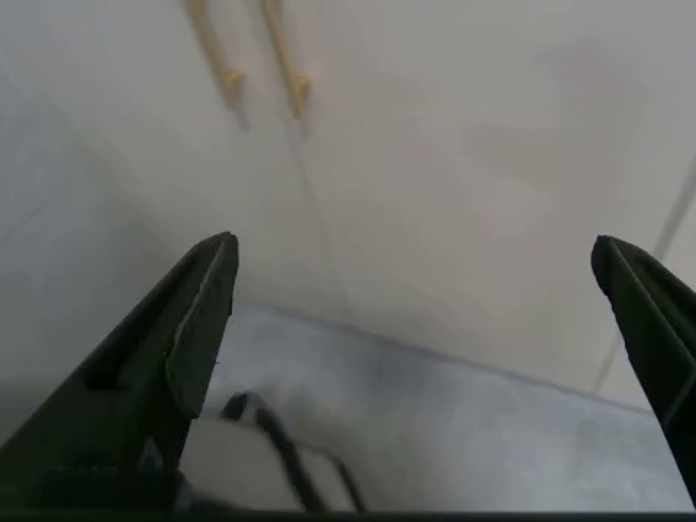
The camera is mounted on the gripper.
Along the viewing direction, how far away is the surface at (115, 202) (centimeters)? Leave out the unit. 90
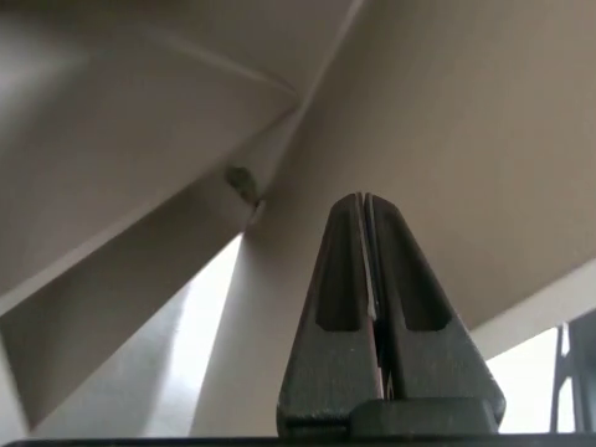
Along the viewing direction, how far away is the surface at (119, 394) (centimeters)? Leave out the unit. 61
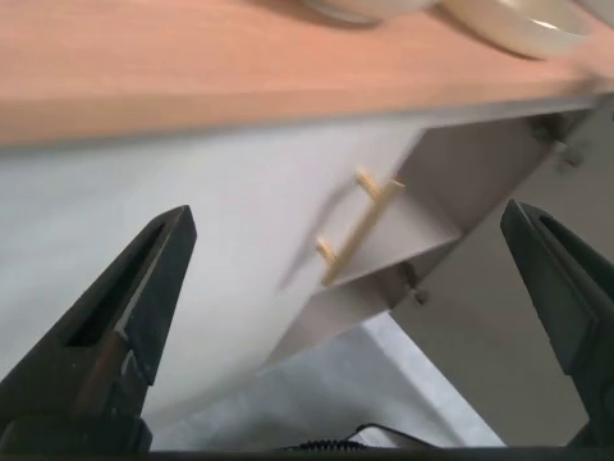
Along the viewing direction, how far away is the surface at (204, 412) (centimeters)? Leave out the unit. 82
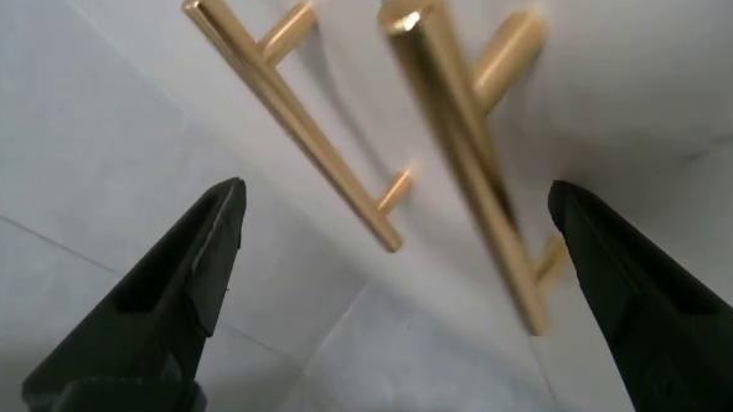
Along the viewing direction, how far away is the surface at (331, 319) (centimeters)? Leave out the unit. 85
